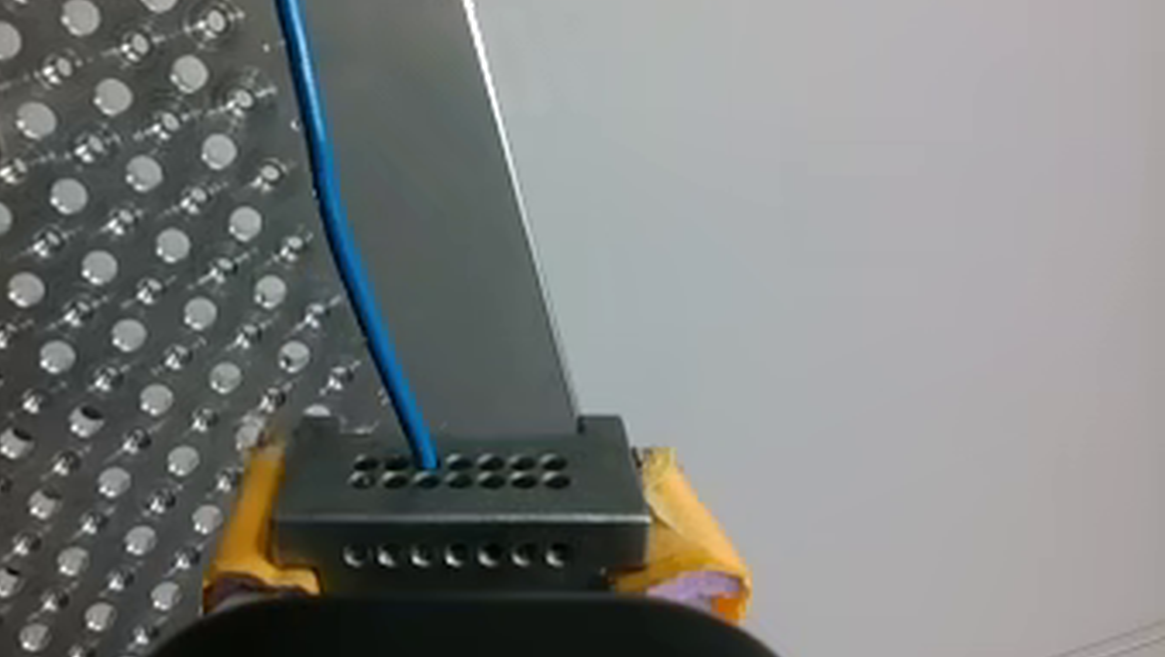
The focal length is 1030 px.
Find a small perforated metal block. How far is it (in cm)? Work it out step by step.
Position in the image: (524, 517)
Edge pixels: (276, 507), (643, 503)
Size in pixels = √((643 - 276)² + (507 - 503)²) = 367 px
Real size ≈ 4.0 cm
Distance from the camera = focal length × real size / size in pixels = 1030 × 4.0 / 367 = 11.2 cm
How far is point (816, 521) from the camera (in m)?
1.083
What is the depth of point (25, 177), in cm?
26.4
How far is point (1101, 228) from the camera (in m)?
1.006
